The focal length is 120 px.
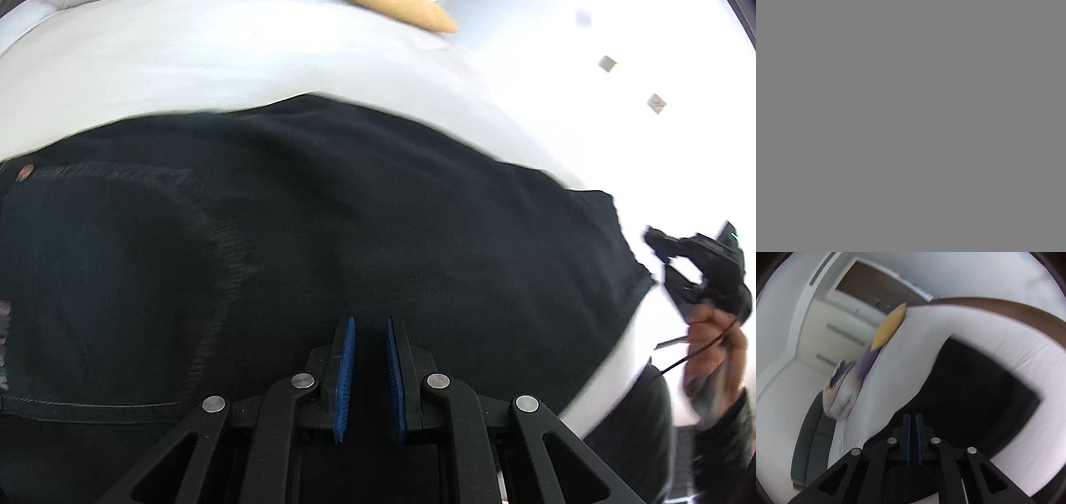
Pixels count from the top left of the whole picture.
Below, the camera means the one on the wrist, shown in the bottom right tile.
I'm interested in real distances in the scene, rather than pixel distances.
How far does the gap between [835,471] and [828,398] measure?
106.1cm

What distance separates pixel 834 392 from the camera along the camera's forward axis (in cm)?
85.1

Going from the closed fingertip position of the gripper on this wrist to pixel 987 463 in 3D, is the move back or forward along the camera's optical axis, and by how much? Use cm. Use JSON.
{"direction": "back", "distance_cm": 8.7}

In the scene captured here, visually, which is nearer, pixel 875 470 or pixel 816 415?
pixel 875 470

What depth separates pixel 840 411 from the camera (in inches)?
37.03

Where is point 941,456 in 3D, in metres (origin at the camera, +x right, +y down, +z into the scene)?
(0.016, 0.038, 0.053)

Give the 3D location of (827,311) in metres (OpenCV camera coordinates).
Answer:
(-1.430, -1.285, 1.393)

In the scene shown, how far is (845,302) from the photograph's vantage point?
1.595 meters

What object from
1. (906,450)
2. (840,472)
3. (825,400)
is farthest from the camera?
(825,400)

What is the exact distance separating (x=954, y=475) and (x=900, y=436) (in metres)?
0.046

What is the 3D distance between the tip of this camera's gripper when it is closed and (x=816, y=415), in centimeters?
165.6

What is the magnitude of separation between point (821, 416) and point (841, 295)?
2136mm

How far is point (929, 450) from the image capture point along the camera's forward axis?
6.3cm

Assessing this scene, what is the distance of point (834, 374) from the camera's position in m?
0.942

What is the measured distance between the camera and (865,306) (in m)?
1.781

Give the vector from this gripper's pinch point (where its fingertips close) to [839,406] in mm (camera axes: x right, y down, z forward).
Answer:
(-619, 156, 768)

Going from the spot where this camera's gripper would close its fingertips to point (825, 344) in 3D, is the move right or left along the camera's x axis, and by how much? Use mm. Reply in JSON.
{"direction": "left", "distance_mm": 1556}

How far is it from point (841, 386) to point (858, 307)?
1767 millimetres

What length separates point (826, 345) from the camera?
1704mm

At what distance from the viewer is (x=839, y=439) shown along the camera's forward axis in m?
0.898

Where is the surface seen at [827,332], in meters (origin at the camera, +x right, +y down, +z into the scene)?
(-1.464, -0.935, 1.593)

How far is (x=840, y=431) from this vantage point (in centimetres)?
96.4

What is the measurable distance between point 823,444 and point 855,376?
2.999 feet

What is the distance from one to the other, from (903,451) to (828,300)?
2.651 metres

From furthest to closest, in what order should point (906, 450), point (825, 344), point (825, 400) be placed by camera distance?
point (825, 344)
point (825, 400)
point (906, 450)

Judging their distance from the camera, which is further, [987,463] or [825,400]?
[825,400]

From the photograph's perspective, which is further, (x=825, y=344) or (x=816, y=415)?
(x=825, y=344)
